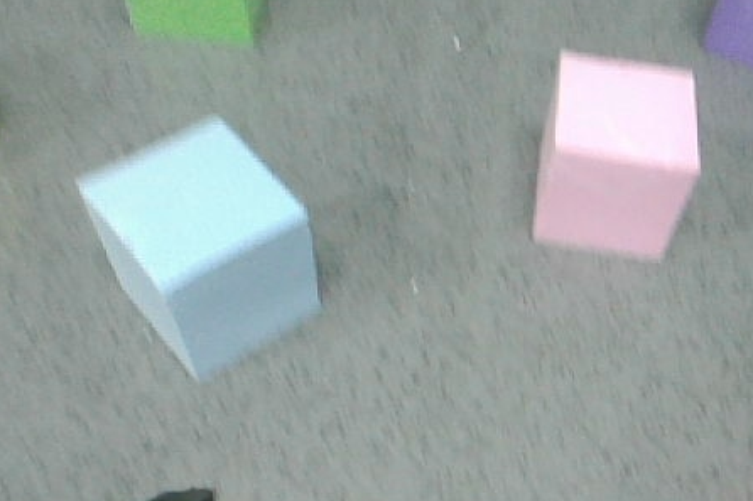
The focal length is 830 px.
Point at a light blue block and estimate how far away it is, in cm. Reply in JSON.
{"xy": [205, 237], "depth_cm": 29.9}
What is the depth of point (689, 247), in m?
0.40
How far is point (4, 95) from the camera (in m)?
0.41
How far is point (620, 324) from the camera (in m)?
0.37
